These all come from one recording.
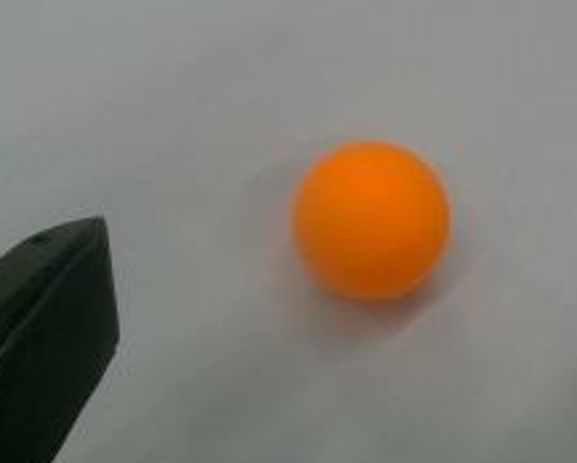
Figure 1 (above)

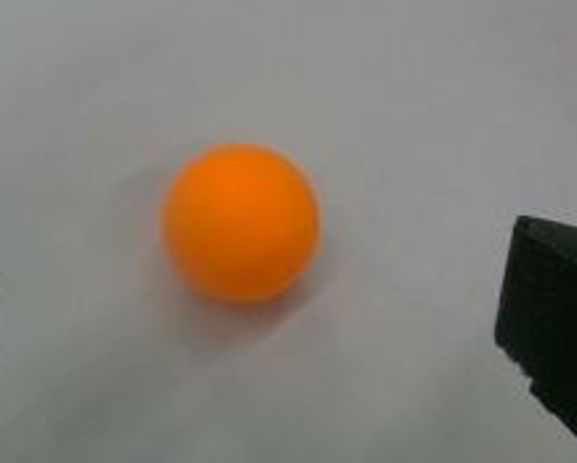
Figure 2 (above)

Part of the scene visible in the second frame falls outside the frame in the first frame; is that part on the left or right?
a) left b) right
b)
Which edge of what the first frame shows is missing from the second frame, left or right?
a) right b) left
b)
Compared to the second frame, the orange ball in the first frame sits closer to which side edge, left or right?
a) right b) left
a)
